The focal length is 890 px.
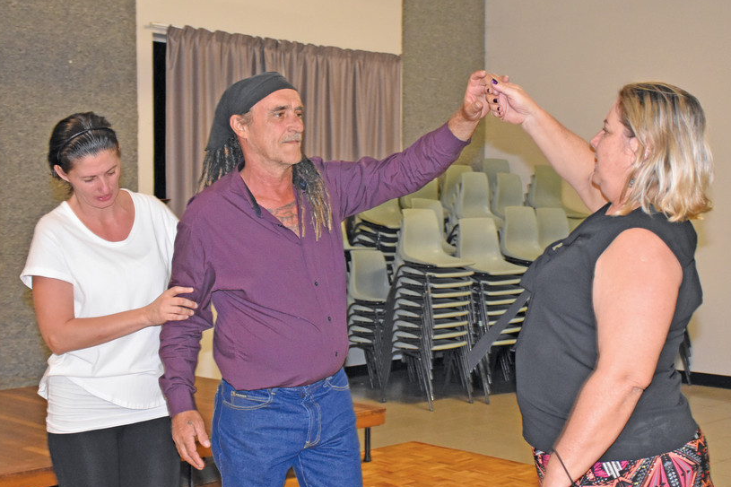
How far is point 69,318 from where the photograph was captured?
89.0 inches

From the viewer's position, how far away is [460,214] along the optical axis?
799cm

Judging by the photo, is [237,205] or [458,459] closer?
[237,205]

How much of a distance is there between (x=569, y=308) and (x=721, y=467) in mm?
3797

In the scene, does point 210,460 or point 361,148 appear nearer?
point 210,460

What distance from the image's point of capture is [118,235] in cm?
237

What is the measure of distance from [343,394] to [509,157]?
712cm

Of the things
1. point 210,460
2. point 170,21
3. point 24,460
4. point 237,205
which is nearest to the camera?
point 237,205

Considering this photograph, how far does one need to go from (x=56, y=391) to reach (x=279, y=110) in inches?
36.1

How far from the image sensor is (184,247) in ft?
7.35

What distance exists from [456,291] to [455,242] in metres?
0.92

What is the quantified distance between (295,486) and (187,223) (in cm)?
271

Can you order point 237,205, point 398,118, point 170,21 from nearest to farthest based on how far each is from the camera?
point 237,205 < point 170,21 < point 398,118

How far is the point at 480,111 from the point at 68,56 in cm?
447

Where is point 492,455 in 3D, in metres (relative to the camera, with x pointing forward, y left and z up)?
(5.18, -0.74, -1.23)

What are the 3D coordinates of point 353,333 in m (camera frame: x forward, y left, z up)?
(7.07, 0.09, -0.71)

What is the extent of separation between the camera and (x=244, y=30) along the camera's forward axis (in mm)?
7162

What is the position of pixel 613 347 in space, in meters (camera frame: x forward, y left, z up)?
(1.61, -0.45, -0.19)

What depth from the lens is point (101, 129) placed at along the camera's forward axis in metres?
2.36

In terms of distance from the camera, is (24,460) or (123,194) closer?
(123,194)

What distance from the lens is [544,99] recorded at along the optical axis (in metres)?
8.76

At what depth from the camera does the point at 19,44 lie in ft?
19.1

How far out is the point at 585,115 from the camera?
843cm
